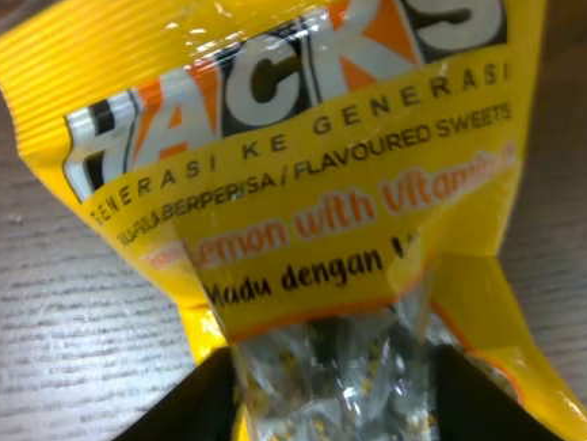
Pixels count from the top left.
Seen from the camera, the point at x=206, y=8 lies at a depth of 0.087 metres.
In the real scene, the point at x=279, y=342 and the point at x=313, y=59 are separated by 0.051 metres, point to point.
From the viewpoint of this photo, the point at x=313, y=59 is 0.077 metres away.
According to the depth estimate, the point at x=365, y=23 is 0.075 metres from the camera.
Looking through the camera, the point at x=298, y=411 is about 0.081 metres away.
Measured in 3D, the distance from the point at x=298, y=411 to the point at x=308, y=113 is 0.054 metres.
